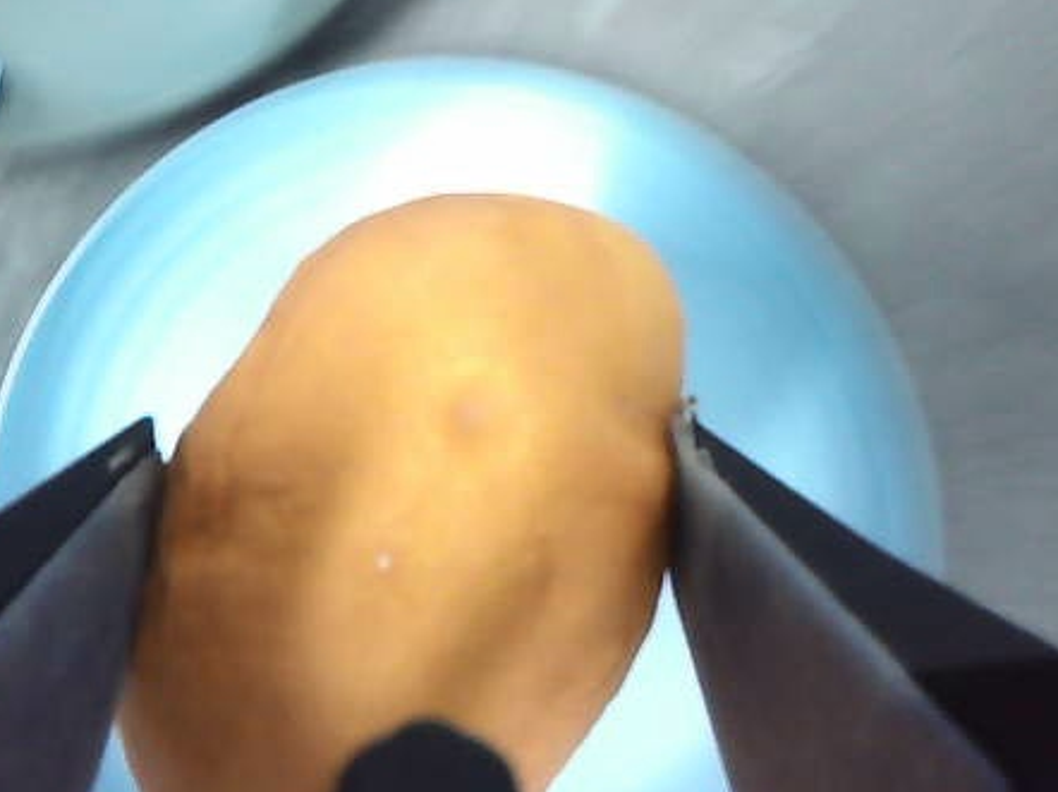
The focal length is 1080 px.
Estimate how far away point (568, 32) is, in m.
0.29
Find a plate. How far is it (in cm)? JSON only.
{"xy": [171, 278], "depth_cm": 26.4}
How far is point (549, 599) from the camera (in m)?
0.10
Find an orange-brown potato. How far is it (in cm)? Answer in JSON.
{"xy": [417, 518], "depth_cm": 10.1}
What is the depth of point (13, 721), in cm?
8.9
